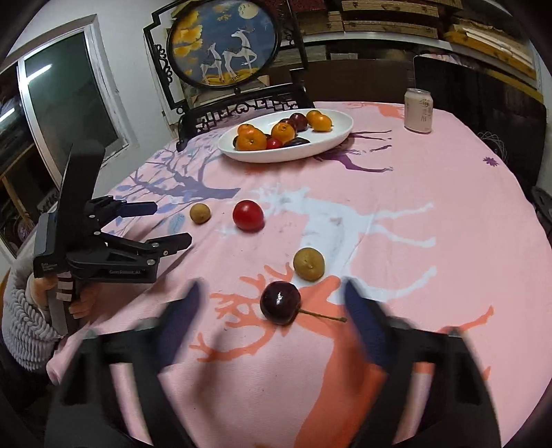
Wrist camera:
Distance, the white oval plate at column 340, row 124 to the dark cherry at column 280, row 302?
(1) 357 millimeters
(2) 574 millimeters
1
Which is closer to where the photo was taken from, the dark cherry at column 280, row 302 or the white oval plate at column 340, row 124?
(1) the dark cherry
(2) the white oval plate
1
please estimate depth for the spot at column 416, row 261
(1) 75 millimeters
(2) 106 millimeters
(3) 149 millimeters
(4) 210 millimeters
3
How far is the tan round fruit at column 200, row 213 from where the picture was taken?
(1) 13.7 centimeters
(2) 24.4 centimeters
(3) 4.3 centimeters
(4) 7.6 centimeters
2
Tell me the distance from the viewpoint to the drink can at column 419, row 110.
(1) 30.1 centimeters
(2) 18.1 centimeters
1
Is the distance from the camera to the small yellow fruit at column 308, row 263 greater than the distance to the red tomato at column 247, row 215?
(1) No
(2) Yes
1
